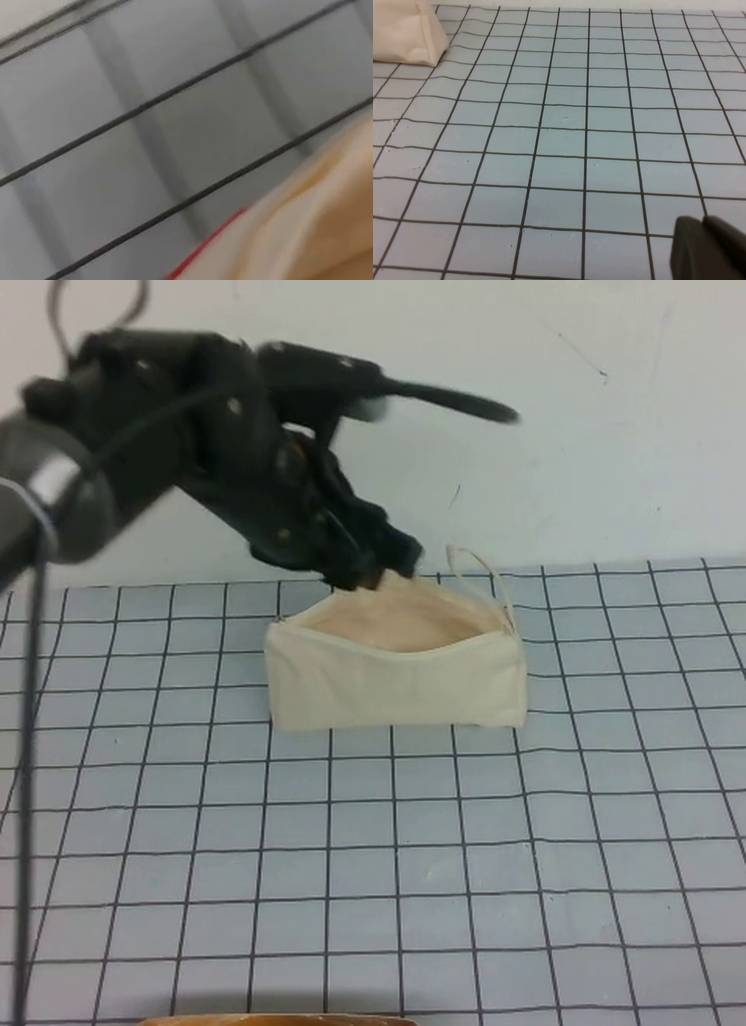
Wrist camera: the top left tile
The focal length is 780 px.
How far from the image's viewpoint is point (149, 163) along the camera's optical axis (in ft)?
1.00

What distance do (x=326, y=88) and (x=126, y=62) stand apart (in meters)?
0.08

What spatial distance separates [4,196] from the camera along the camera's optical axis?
0.30 metres

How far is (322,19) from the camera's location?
0.32 m

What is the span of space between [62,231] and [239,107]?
8.4 centimetres

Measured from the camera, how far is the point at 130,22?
0.32 m

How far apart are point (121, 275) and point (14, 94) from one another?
8.3 centimetres

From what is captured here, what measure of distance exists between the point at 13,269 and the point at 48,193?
31 mm

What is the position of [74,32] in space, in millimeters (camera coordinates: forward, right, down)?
(317, -44, -42)

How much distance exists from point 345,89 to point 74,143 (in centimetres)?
10.9

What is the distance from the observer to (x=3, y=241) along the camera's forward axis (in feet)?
0.98

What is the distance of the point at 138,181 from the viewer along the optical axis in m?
0.30

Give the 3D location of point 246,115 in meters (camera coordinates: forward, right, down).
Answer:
(0.308, 0.024, -0.010)

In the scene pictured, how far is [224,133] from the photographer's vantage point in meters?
0.31

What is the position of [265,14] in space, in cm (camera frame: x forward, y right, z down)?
(32.0, 3.2, -5.1)

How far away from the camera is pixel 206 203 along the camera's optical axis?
29.9 centimetres

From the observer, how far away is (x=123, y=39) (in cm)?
31.7

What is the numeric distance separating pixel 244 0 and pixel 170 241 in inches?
4.09
